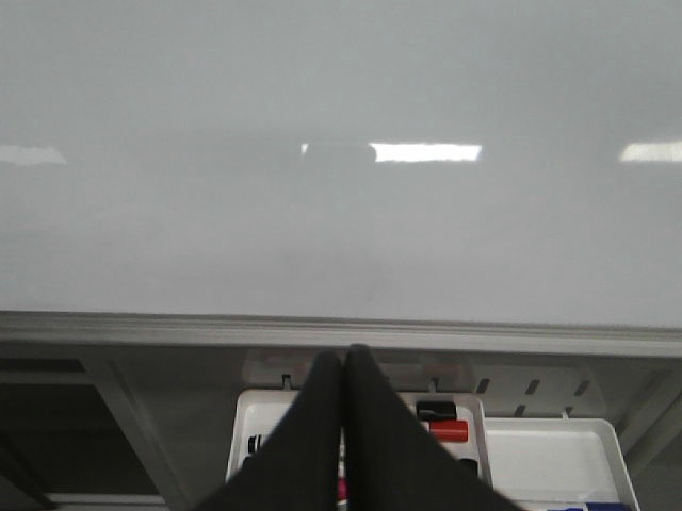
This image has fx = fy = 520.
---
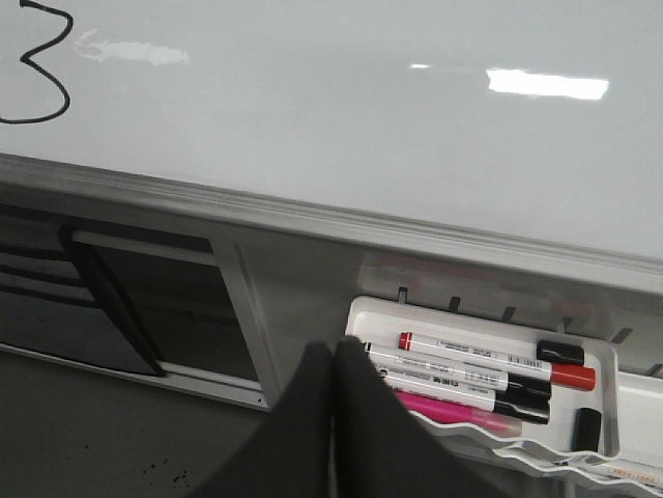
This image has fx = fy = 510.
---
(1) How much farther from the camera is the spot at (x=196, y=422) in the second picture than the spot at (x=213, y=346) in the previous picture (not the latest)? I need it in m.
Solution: 0.733 m
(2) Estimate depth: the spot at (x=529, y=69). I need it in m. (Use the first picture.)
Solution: 0.270 m
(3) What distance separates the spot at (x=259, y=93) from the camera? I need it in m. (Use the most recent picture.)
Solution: 0.272 m
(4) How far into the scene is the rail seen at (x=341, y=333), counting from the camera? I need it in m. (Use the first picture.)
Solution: 0.308 m
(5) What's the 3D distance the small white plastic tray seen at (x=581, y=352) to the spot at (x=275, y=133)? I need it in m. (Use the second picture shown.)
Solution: 0.282 m
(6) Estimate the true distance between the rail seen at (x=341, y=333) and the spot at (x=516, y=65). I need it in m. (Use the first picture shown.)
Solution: 0.175 m
